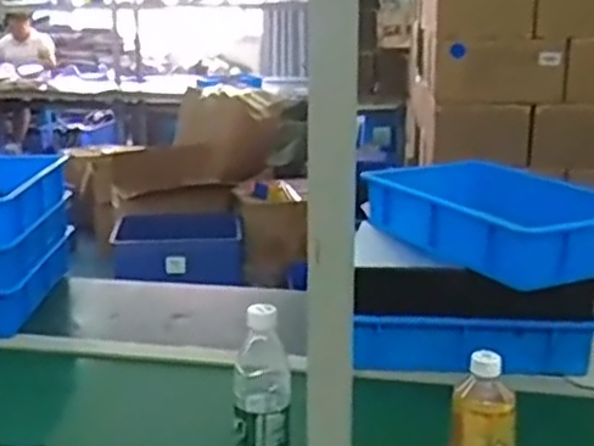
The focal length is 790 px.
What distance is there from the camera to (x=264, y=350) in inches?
35.54

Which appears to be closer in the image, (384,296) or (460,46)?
(384,296)

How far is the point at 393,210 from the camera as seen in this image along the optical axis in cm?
135.8

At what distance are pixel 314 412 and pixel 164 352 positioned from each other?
545 mm

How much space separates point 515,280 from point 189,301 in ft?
2.03

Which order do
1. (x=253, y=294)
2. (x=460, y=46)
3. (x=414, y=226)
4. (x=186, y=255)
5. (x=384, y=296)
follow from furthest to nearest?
(x=186, y=255)
(x=460, y=46)
(x=253, y=294)
(x=414, y=226)
(x=384, y=296)

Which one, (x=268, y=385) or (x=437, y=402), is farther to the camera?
(x=437, y=402)

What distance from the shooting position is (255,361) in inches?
35.64

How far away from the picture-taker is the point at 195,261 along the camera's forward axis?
9.689ft

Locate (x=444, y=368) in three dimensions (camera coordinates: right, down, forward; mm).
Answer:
(222, 218, 1213)

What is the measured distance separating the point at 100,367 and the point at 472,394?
76.3 cm

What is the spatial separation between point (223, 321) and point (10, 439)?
1.455 feet

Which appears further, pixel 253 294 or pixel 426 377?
pixel 253 294

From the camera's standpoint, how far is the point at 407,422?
1.25 metres

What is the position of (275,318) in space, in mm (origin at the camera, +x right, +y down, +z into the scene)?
(-24, 107, 887)

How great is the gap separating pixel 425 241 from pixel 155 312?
55.9 centimetres

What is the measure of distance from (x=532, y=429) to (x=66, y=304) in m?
0.91

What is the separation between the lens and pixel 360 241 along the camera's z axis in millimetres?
1408

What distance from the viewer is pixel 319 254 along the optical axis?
2.851 ft

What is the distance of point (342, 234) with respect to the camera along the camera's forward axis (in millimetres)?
858

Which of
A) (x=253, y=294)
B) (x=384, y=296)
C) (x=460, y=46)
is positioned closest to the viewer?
(x=384, y=296)

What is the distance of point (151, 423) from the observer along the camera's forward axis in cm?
142.8

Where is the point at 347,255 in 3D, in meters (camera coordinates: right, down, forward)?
(0.055, 0.035, 0.868)
